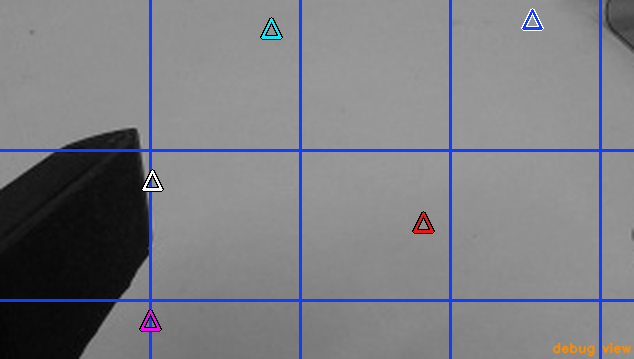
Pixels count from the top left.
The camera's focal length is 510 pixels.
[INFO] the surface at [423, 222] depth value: 19.9 cm
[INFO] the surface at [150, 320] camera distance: 16.6 cm
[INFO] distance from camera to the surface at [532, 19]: 29.5 cm
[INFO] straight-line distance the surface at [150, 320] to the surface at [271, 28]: 15.5 cm
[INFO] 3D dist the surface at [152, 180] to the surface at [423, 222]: 10.5 cm
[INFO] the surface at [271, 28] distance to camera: 25.8 cm
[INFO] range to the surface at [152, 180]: 19.6 cm
